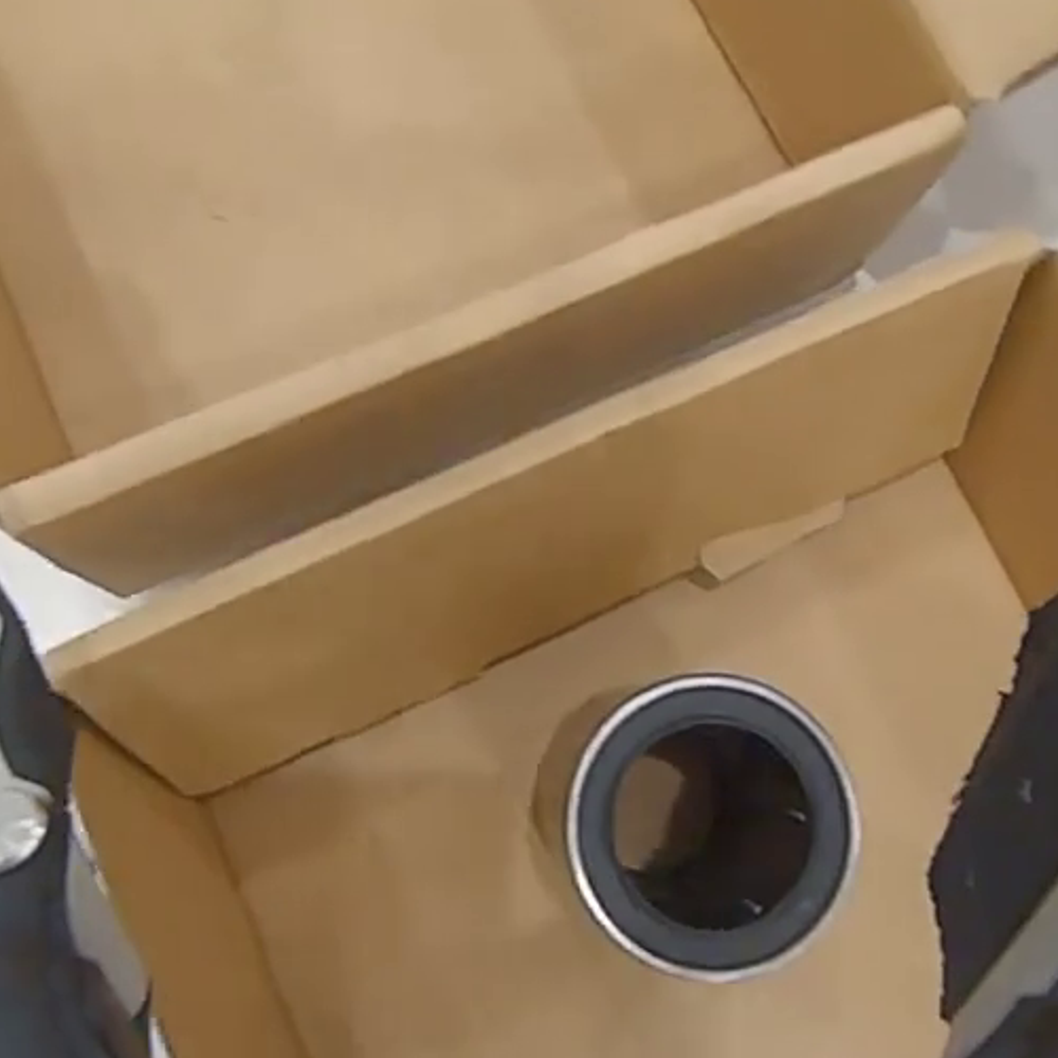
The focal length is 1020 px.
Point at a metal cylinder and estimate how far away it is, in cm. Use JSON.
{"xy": [699, 819], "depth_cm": 22.6}
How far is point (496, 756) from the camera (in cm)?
23.6
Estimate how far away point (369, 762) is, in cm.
23.5
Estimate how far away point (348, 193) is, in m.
0.262
